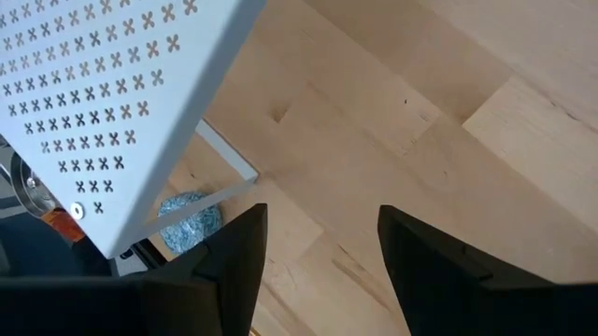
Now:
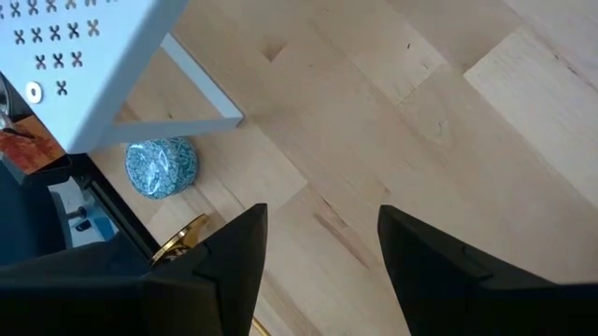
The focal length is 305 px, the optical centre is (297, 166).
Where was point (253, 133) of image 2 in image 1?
[269, 188]
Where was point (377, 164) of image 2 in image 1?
hidden
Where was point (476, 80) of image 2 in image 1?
[476, 129]
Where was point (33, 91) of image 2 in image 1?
[76, 209]
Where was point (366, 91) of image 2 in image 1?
[370, 145]
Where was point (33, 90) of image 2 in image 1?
[76, 208]
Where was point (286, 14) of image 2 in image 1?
[287, 78]
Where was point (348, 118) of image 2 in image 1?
[356, 170]
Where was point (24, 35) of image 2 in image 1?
[66, 165]
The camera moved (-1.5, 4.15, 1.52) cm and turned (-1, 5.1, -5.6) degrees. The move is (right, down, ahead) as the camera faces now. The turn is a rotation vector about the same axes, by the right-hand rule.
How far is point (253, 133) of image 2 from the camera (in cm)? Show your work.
Match in image 1: (269, 188)
Lens distortion: small
Corrected for the turn = (269, 188) rotated by (1, -5.1, 5.6) degrees = (240, 179)
Parallax in y = 179 − 133 = 46 px
Pixels from centre = 179 − 166 = 13 px
Depth = (focal length × move down − pixels from centre × move ahead) ÷ parallax = (305 × 4.15 − 13 × 1.52) ÷ 46 = (1265.75 − 19.76) ÷ 46 = 1245.99 ÷ 46 = 27.1 cm
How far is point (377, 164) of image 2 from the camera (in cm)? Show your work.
Match in image 1: hidden, so can't triangulate
Depth ≈ 24.3 cm
